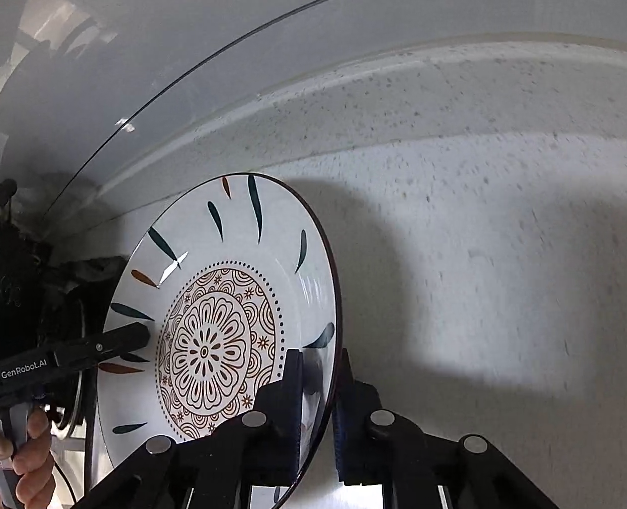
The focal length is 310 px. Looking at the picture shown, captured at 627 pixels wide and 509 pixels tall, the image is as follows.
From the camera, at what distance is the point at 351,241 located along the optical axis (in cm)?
16.6

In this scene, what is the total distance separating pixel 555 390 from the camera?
8.8 centimetres

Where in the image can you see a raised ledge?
[408,93]

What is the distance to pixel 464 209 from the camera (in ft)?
0.46

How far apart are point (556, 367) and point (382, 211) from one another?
0.12 meters

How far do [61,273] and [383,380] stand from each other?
337mm

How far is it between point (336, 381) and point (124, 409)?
0.17 metres

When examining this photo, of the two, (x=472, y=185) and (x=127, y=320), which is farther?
(x=127, y=320)

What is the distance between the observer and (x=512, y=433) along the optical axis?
0.09m

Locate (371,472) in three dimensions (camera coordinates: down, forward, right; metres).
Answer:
(0.052, 0.060, 0.015)

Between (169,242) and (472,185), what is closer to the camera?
(472,185)

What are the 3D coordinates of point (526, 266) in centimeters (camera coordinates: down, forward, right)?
(0.3, 11.5, 9.6)

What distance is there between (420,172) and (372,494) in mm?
164

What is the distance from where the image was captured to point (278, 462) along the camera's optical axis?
6.3 cm

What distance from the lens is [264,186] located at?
0.506 feet

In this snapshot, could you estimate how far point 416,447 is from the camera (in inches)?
2.34

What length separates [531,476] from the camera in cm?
7.7

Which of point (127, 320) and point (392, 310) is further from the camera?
point (127, 320)
